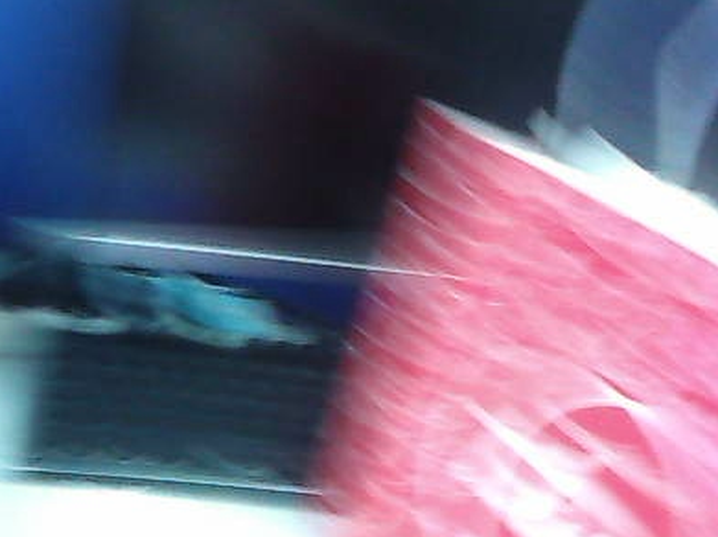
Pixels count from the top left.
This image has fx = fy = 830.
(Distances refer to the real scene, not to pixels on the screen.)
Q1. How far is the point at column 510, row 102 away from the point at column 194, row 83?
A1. As the crow flies, the point at column 510, row 102 to the point at column 194, row 83 is 19.8cm.

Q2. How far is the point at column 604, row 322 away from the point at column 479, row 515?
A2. As the crow flies, the point at column 604, row 322 to the point at column 479, row 515 is 11.0cm.

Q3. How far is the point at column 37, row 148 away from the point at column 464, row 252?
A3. As the crow flies, the point at column 37, row 148 to the point at column 464, row 252 is 38.8cm.

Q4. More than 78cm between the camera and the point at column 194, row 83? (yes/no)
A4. No

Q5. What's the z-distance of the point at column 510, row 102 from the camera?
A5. The distance from the camera to the point at column 510, row 102 is 52.5cm.

